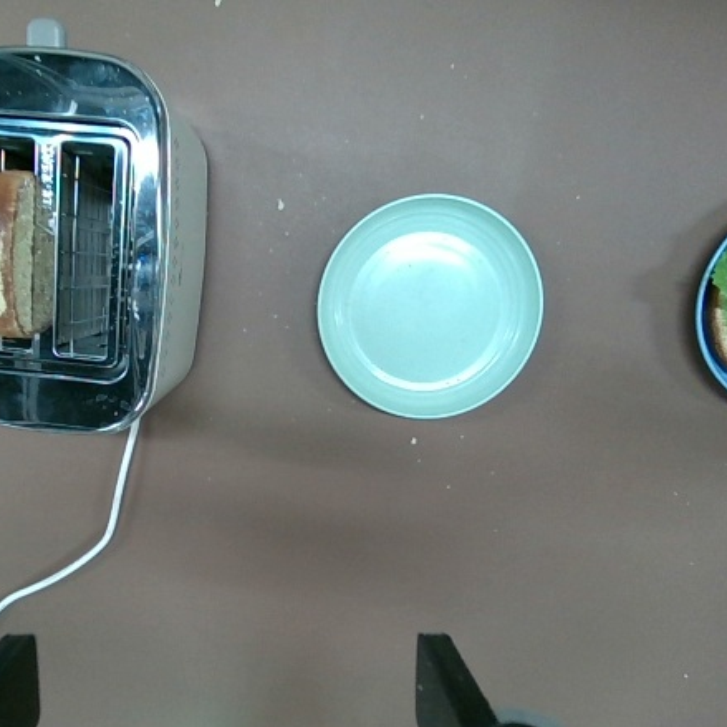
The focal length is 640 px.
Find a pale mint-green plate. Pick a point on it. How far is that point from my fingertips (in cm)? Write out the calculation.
Where the fingertips would meet: at (230, 647), depth ≈ 16.4 cm
Pale mint-green plate: at (433, 297), depth ≈ 58.3 cm
Forward = object depth - fingertip depth = 58.3 - 16.4 = 41.9 cm
Right of the fingertips ≈ 15.8 cm
Down from the fingertips ≈ -16.0 cm
Straight-line distance = sqrt(forward^2 + right^2 + down^2) = sqrt(41.9^2 + 15.8^2 + (-16.0)^2) = 47.6 cm
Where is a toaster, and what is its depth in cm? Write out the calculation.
Pixel: (72, 116)
Opposite edges: (62, 428), (76, 51)
Span in pixels = sqrt((76 - 62)^2 + (428 - 51)^2) = 377 px
Real span ≈ 24.1 cm
Distance from the camera = focal length * real span / span in pixels = 640 * 24.1 / 377 = 40.9 cm
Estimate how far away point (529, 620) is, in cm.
65.0
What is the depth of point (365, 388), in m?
0.594
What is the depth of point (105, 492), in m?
0.646
